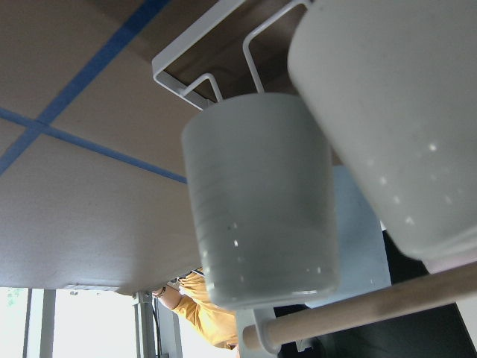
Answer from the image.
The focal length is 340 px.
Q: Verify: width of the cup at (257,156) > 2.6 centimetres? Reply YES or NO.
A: YES
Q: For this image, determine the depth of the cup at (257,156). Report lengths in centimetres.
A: 13.8 centimetres
